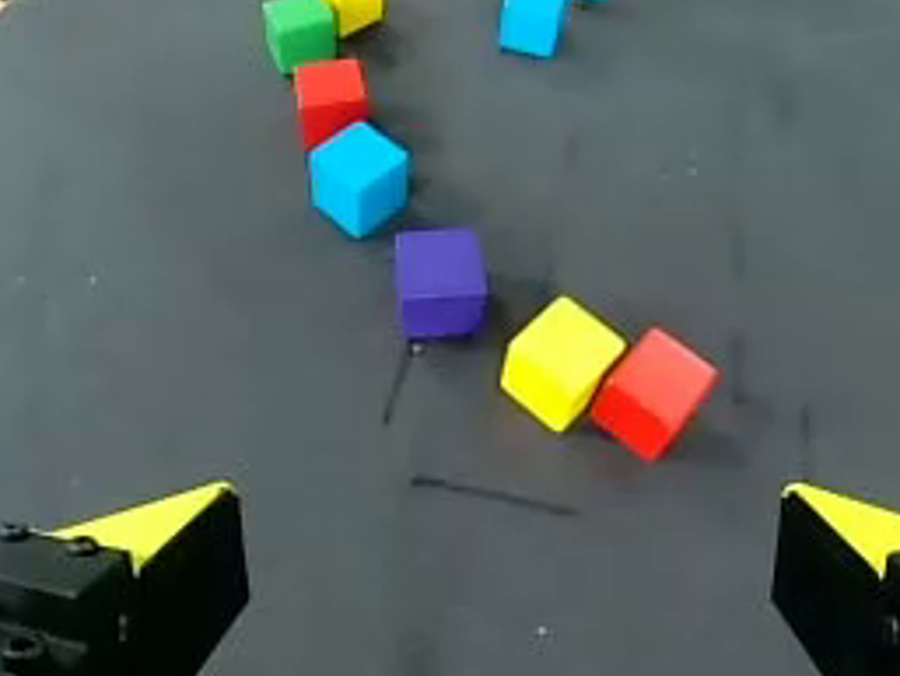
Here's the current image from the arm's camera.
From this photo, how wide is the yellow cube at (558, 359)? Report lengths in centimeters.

3.1

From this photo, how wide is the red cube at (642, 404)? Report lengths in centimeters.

2.9

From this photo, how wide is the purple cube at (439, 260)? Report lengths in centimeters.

3.2

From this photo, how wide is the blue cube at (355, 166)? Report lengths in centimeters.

4.1

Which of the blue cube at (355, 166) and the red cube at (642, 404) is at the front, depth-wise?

red cube

